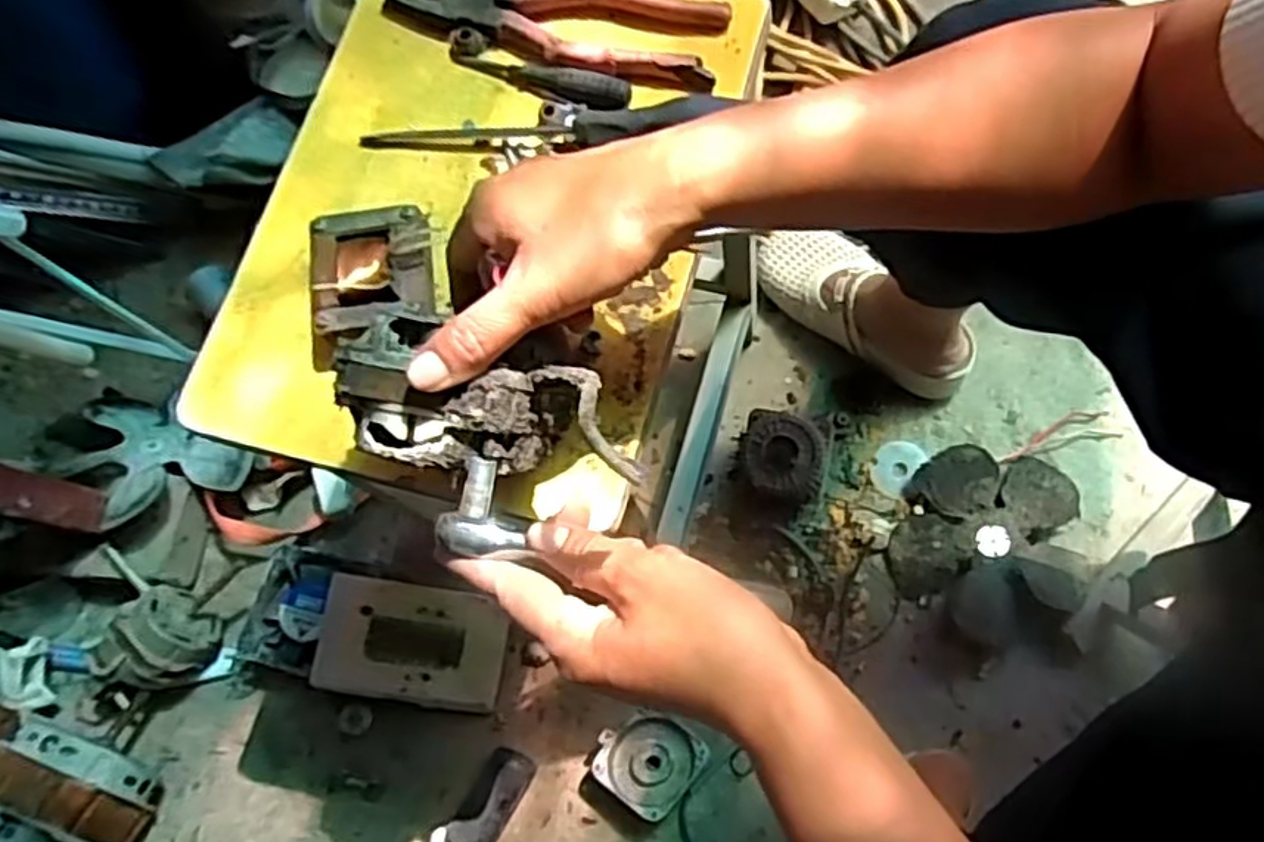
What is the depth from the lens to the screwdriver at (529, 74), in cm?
49.7
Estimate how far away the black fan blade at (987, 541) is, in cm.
86.2
